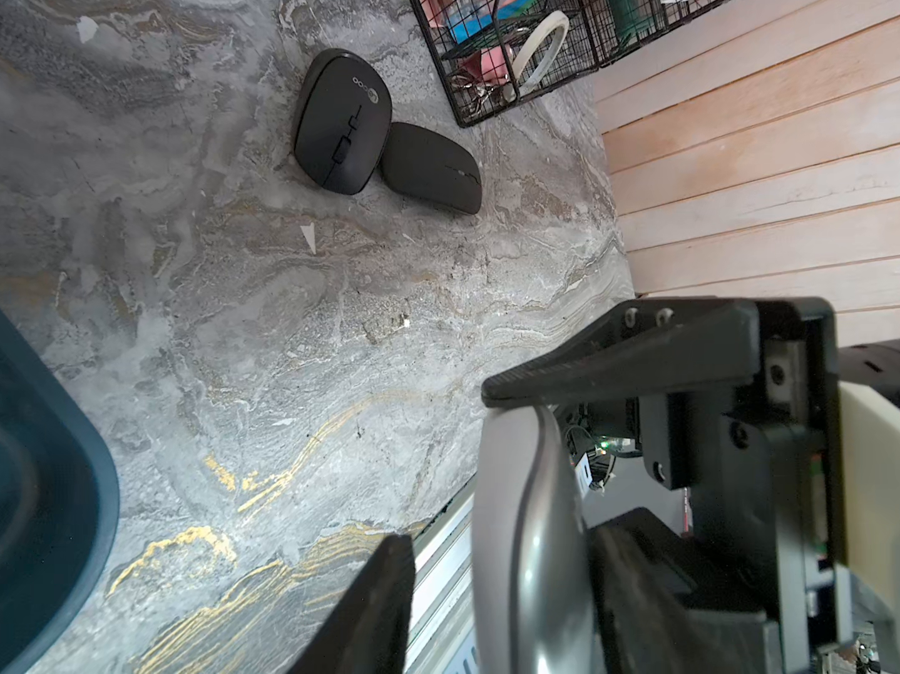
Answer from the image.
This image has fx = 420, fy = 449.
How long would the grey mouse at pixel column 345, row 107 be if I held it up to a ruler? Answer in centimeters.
8.8
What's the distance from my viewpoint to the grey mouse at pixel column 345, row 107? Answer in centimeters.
27.5
